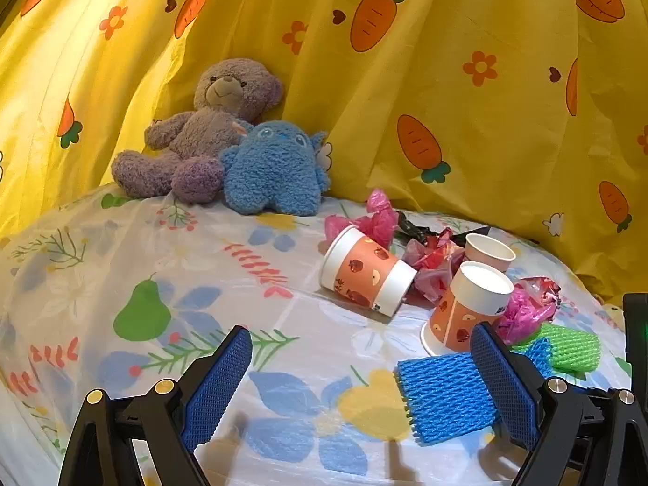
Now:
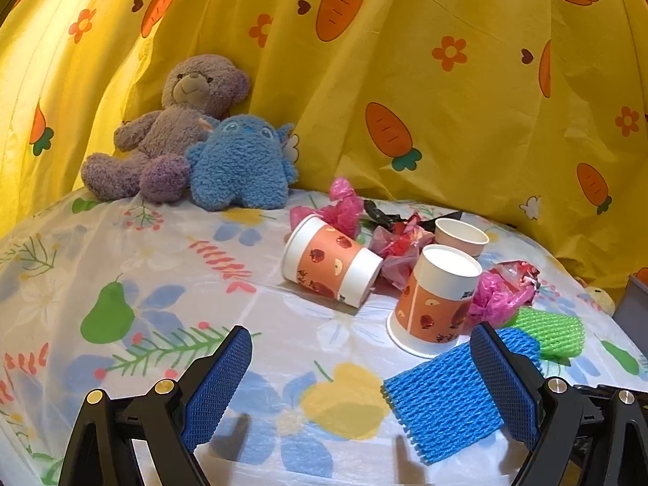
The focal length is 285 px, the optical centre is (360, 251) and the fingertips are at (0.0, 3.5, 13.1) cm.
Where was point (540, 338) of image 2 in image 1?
[560, 352]
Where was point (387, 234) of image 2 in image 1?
[420, 247]
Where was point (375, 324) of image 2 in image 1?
[407, 333]
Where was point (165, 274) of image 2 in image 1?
[201, 275]
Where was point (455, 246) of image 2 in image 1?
[487, 263]
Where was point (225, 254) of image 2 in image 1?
[260, 258]
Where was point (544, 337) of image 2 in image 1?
[563, 351]
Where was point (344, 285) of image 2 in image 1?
[380, 296]
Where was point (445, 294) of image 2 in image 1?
[481, 310]
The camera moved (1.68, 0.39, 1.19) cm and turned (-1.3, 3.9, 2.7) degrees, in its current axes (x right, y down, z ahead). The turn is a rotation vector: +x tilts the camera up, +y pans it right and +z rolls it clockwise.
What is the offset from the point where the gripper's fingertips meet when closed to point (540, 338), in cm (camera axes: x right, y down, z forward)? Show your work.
Same point in image 1: (560, 352)
Lens distortion: too large to triangulate
Depth ≈ 24.1 cm
Right of the camera ≈ 18.6 cm
Down from the camera ≈ 9.0 cm
From the fingertips = (right, down, depth) − fingertips = (18.6, 9.0, 24.1) − (0.0, 3.5, 13.1) = (18.6, 5.5, 11.0) cm
Between the fingers? no
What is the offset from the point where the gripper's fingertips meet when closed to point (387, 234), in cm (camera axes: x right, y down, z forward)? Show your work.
Same point in image 1: (420, 247)
Lens distortion: too large to triangulate
Depth ≈ 30.7 cm
Right of the camera = (x − centre x) × depth / focal length = (387 − 360) × 30.7 / 285 = 2.9 cm
Down from the camera = (y − centre y) × depth / focal length = (234 − 251) × 30.7 / 285 = -1.8 cm
From the fingertips = (right, down, depth) − fingertips = (2.9, -1.8, 30.7) − (0.0, 3.5, 13.1) = (2.9, -5.3, 17.6) cm
Between the fingers? no
